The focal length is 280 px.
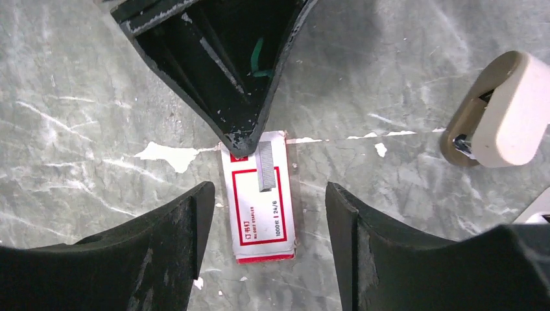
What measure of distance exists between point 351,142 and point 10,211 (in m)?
0.221

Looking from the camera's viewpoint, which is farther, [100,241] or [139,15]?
[139,15]

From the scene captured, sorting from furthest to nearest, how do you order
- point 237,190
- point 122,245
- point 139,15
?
1. point 237,190
2. point 139,15
3. point 122,245

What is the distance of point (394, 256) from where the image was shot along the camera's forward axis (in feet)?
0.207

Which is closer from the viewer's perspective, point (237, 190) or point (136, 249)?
point (136, 249)

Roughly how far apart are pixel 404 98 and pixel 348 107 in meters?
0.035

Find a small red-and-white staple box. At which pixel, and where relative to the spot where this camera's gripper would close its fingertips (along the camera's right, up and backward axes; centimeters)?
(259, 220), offset (-0.6, -2.1, -1.7)

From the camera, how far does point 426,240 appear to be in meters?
0.069

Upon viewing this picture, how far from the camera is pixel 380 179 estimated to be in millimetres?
174

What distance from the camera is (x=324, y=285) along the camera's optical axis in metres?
0.178

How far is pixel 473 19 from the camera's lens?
0.169 m

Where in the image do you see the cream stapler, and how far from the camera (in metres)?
[499, 110], 0.138 metres

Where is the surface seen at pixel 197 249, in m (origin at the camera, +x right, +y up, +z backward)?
(-0.037, -0.043, -0.126)

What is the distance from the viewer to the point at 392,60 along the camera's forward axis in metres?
0.171

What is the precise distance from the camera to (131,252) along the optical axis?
71 mm

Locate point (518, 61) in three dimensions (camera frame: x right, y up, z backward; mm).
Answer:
(124, 48, -145)

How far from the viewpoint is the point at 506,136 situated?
5.20 inches

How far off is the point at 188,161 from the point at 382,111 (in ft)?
0.406

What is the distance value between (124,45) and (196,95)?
0.084m
